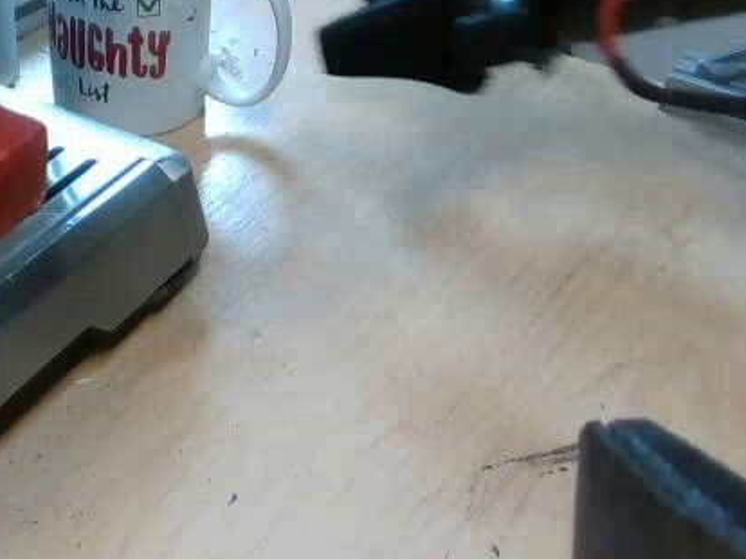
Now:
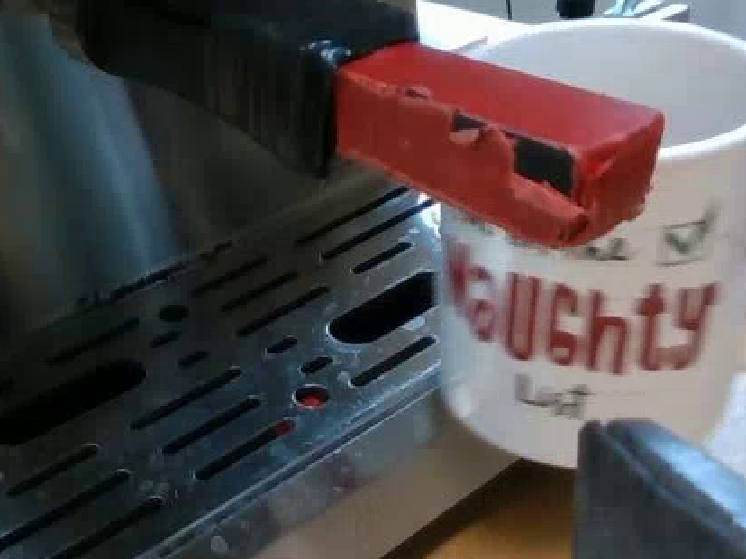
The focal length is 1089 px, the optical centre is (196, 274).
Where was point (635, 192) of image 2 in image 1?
[29, 192]
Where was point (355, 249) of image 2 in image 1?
out of view
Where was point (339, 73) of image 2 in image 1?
out of view
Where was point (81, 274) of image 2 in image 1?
out of view
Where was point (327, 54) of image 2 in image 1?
out of view
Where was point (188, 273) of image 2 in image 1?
out of view
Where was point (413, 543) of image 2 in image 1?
out of view
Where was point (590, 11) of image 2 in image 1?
out of view
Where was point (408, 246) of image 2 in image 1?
out of view
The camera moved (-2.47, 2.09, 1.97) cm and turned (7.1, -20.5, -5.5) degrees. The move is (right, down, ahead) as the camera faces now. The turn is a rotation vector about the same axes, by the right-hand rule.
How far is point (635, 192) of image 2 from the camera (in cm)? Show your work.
Match in image 1: (29, 192)
Lens distortion: small
With the camera's turn undone = (29, 192) rotated by (-7.1, 20.5, 5.5) degrees = (425, 332)
Shift in x = 425 - 635 = -210 px
Pixels from centre = 425 - 196 = 229 px
Depth = (focal length * move right - pixels from centre * move ahead) / shift = (1089 * (-2.47) - 229 * 1.97) / (-210) = (-2689.83 - 451.13) / (-210) = -3140.96 / (-210) = 15.0 cm
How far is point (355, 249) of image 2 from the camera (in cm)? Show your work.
Match in image 1: out of view, so can't triangulate
Depth by eye: about 40.7 cm
